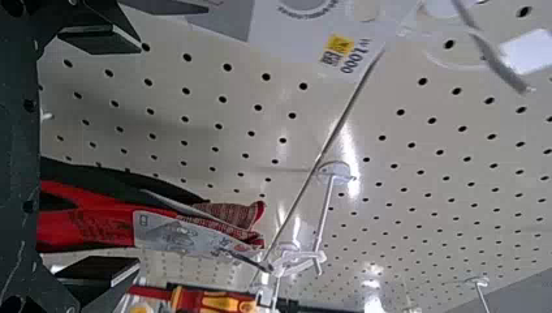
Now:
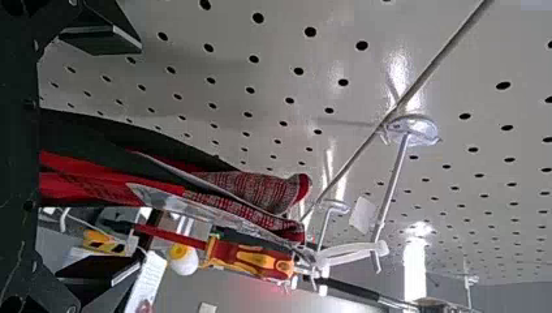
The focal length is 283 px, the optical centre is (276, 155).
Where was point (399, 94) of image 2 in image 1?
[321, 146]
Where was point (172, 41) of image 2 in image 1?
[157, 114]
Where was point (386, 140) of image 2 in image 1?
[318, 181]
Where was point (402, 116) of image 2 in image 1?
[327, 162]
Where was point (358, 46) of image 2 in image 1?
[290, 116]
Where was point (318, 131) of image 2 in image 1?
[268, 179]
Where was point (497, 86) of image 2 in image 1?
[379, 138]
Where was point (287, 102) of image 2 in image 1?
[243, 157]
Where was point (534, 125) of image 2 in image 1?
[409, 163]
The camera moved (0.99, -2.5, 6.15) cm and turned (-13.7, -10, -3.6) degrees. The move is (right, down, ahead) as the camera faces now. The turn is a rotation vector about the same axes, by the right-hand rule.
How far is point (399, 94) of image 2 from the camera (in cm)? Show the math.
Same point in image 1: (321, 146)
Lens distortion: small
Corrected for the turn = (321, 146) rotated by (13.7, 10, 3.6) degrees = (379, 79)
Disparity in x = 379 - 399 = -20 px
Pixels from centre = 379 - 276 = 103 px
Depth = (focal length * move right - pixels from centre * move ahead) / disparity = (283 * 0.99 - 103 * 6.15) / (-20) = (280.17 - 633.45) / (-20) = -353.28 / (-20) = 17.7 cm
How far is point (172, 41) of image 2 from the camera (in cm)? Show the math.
Same point in image 1: (157, 114)
Lens distortion: small
Corrected for the turn = (157, 114) rotated by (13.7, 10, 3.6) degrees = (211, 39)
Disparity in x = 211 - 172 = 39 px
Pixels from centre = 211 - 276 = -65 px
Depth = (focal length * move right - pixels from centre * move ahead) / disparity = (283 * 0.99 - (-65) * 6.15) / 39 = (280.17 - (-399.75)) / 39 = 679.92 / 39 = 17.4 cm
